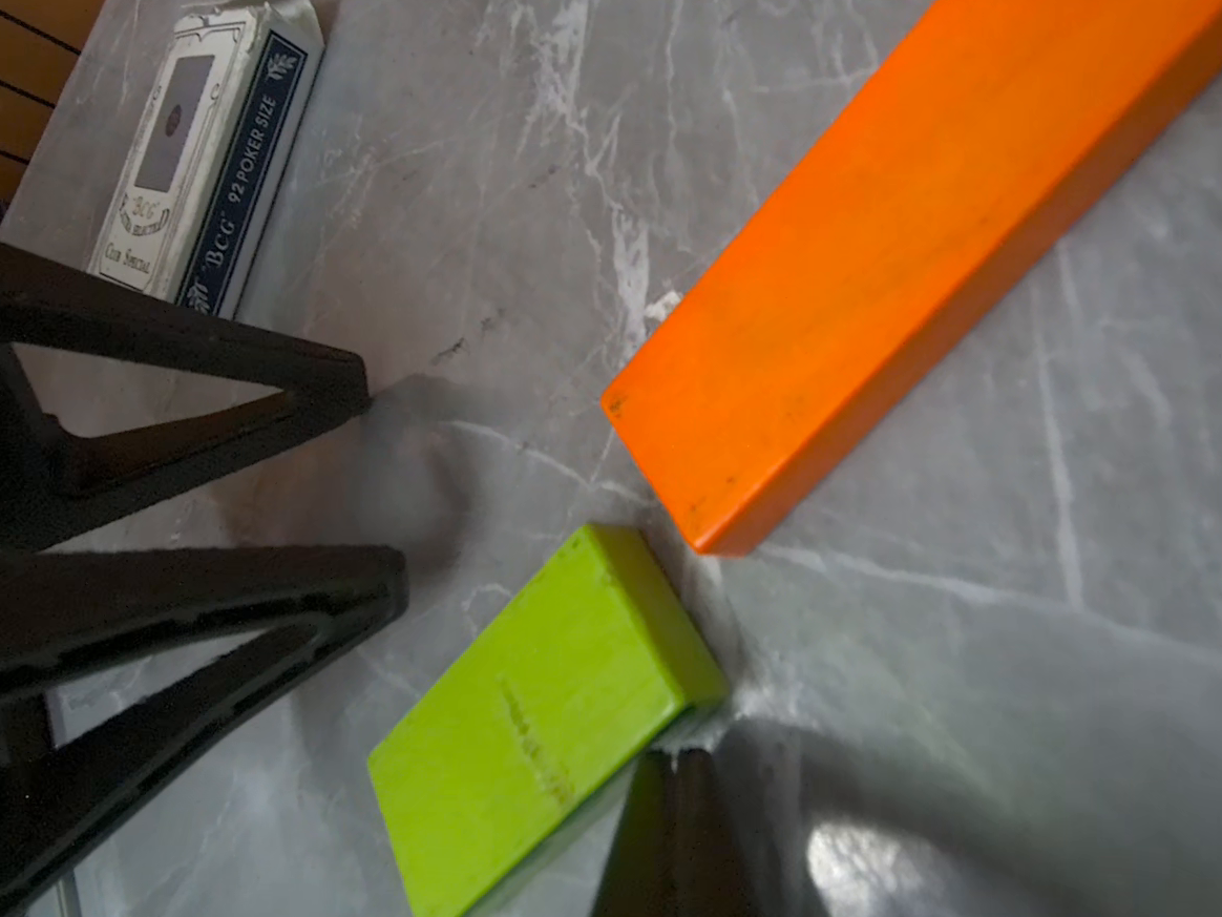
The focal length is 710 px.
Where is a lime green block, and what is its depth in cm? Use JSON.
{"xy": [587, 665], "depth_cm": 9.8}
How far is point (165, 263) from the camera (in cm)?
19.6
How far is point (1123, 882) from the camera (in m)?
0.074
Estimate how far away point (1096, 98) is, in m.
0.079
